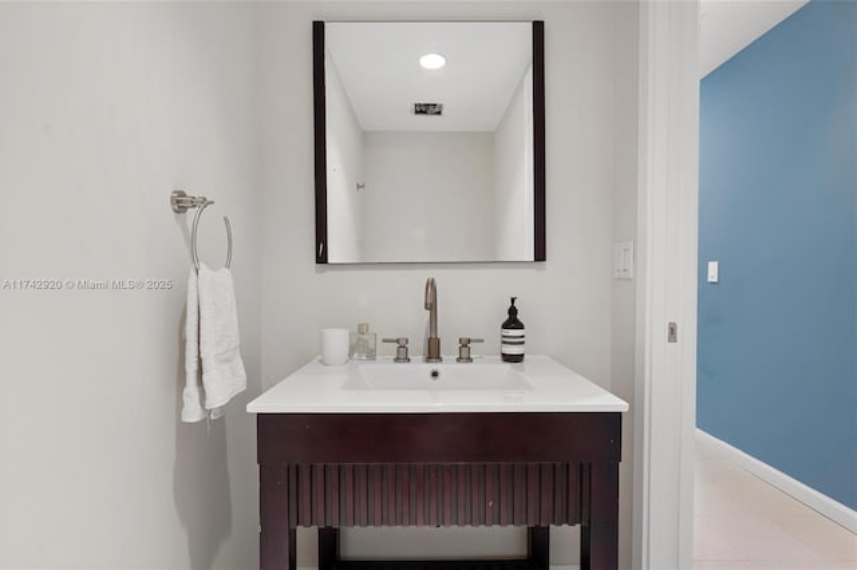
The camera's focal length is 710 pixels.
1. What depth would a depth sensor at the camera report for the black soap dispenser?
1. 13 ft
2. 25 ft
3. 6 ft
3
2. Please report the distance between the lens and the white hand towel near [210, 345]. Give it in feet. Roughly is fine.
5 ft.
3. From this vantage point, how far off is the chrome towel holder near [200, 205], in feet? Roughly is fine.
5 ft.
4. Please tell me the depth of the white countertop as seen from the camera.
1. 1 ft
2. 5 ft
3. 2 ft
2
5. distance the vanity slatted panel near [435, 495] and the mirror near [429, 142]
1. 3 ft
2. 2 ft
3. 7 ft
1
6. Determine whether the vanity slatted panel or the mirror near [429, 142] is closer to the camera.
1. the vanity slatted panel
2. the mirror
1
7. What's farther from the viewpoint: the surface at [35, 110] or the surface at [832, 173]?
1. the surface at [35, 110]
2. the surface at [832, 173]
2
